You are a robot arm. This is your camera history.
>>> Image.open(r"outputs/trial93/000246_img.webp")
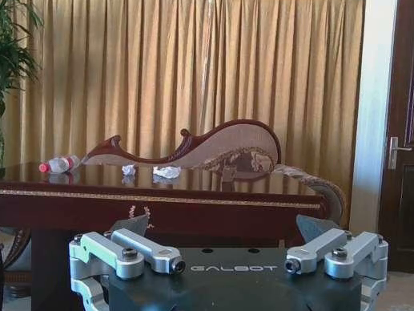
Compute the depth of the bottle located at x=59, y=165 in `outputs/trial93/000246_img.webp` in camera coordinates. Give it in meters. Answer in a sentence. Seen from the camera, the bottle located at x=59, y=165 in `outputs/trial93/000246_img.webp` lies at a depth of 1.15 m.
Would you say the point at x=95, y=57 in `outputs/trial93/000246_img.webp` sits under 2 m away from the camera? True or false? false
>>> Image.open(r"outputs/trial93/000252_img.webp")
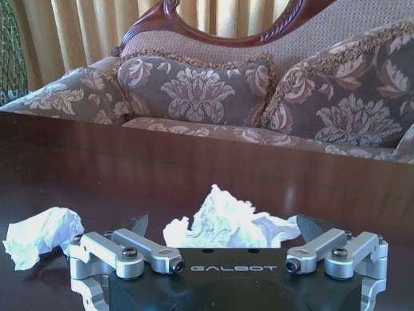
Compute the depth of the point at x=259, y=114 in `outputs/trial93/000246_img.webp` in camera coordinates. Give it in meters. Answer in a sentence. The estimated depth of the point at x=259, y=114 in `outputs/trial93/000246_img.webp` from the camera is 3.18 m.
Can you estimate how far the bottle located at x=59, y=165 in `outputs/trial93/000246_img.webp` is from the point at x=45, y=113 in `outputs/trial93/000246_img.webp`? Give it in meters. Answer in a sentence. The point at x=45, y=113 in `outputs/trial93/000246_img.webp` and the bottle located at x=59, y=165 in `outputs/trial93/000246_img.webp` sit about 2.23 m from each other.
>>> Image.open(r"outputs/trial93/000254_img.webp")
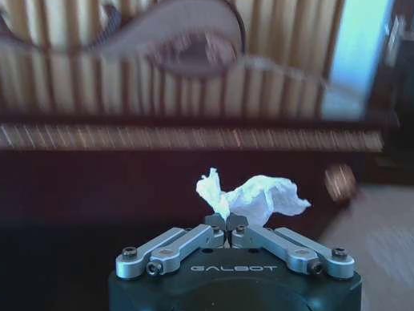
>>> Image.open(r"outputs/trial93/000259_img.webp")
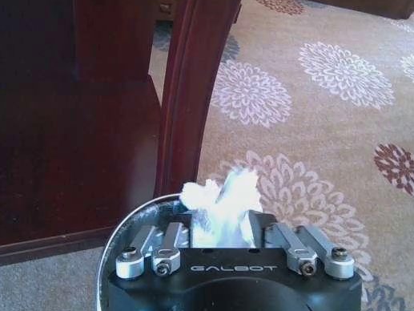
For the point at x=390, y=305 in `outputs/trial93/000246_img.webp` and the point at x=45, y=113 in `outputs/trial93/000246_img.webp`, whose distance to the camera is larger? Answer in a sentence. Depth comparison of the point at x=390, y=305 in `outputs/trial93/000246_img.webp` and the point at x=45, y=113 in `outputs/trial93/000246_img.webp`: the farther is the point at x=45, y=113 in `outputs/trial93/000246_img.webp`.
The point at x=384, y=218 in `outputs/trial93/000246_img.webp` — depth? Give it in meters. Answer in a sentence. The depth of the point at x=384, y=218 in `outputs/trial93/000246_img.webp` is 2.33 m.
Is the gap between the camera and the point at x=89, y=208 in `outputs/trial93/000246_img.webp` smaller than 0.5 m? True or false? false
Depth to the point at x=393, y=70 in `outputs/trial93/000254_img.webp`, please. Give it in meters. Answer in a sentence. The point at x=393, y=70 in `outputs/trial93/000254_img.webp` is at a depth of 1.75 m.
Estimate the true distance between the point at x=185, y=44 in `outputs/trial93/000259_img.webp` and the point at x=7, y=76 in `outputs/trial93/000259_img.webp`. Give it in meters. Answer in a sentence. Between the point at x=185, y=44 in `outputs/trial93/000259_img.webp` and the point at x=7, y=76 in `outputs/trial93/000259_img.webp`, the distance is 0.54 m.
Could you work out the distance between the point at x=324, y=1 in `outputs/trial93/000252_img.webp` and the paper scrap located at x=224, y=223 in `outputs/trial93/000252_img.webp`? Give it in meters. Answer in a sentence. The Euclidean distance from the point at x=324, y=1 in `outputs/trial93/000252_img.webp` to the paper scrap located at x=224, y=223 in `outputs/trial93/000252_img.webp` measures 1.40 m.
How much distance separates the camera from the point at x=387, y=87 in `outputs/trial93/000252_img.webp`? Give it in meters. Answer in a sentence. The estimated depth of the point at x=387, y=87 in `outputs/trial93/000252_img.webp` from the camera is 1.14 m.
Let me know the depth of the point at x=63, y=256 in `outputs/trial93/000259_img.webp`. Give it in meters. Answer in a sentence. The point at x=63, y=256 in `outputs/trial93/000259_img.webp` has a depth from the camera of 0.57 m.
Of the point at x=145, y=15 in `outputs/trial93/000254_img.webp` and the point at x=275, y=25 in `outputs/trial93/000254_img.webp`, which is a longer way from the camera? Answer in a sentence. Between the point at x=145, y=15 in `outputs/trial93/000254_img.webp` and the point at x=275, y=25 in `outputs/trial93/000254_img.webp`, the one lying at greater depth is the point at x=275, y=25 in `outputs/trial93/000254_img.webp`.
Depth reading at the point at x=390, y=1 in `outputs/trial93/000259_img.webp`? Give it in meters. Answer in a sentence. The point at x=390, y=1 in `outputs/trial93/000259_img.webp` is at a depth of 1.85 m.
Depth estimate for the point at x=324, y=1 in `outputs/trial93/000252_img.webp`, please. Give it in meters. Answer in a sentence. The distance between the camera and the point at x=324, y=1 in `outputs/trial93/000252_img.webp` comes out to 1.33 m.
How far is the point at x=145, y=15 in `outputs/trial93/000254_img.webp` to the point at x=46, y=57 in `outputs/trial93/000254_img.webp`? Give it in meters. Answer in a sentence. The distance from the point at x=145, y=15 in `outputs/trial93/000254_img.webp` to the point at x=46, y=57 in `outputs/trial93/000254_img.webp` is 0.59 m.
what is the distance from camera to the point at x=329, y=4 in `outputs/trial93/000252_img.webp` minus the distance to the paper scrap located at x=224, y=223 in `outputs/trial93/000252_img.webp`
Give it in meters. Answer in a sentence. Taking the paper scrap located at x=224, y=223 in `outputs/trial93/000252_img.webp` as the reference, the point at x=329, y=4 in `outputs/trial93/000252_img.webp` is farther away by 1.07 m.
